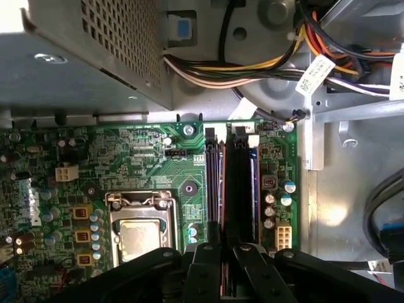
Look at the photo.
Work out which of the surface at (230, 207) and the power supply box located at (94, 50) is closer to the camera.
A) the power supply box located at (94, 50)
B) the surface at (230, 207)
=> A
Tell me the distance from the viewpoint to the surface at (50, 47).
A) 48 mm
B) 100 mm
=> A
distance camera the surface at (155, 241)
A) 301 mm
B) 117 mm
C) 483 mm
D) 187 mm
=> D
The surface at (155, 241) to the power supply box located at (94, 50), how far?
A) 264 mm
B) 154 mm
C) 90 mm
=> B
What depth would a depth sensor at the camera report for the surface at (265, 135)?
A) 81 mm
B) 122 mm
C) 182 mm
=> C
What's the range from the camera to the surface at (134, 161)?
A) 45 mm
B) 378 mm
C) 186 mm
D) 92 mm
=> C
